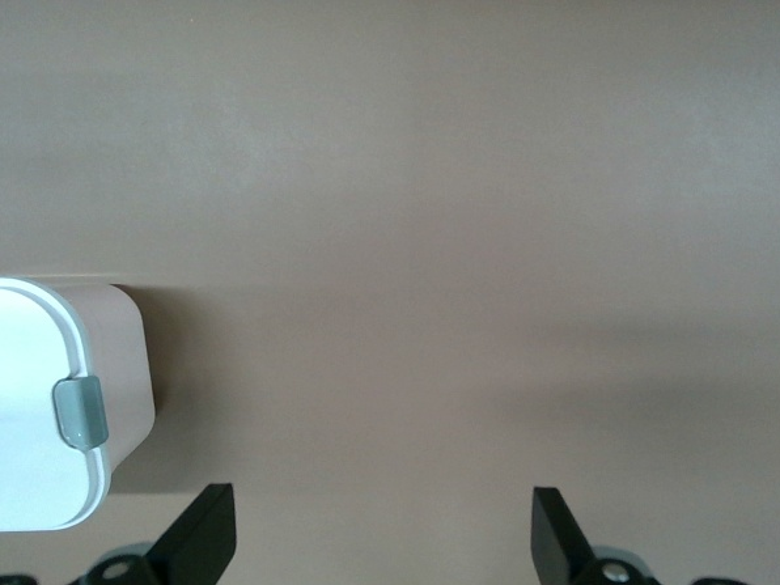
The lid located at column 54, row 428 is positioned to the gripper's left.
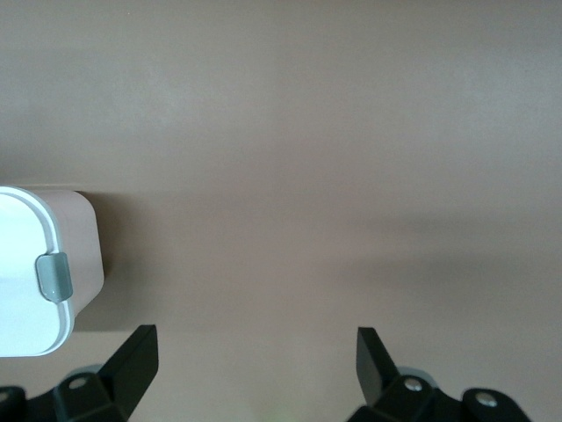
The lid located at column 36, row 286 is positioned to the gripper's left.
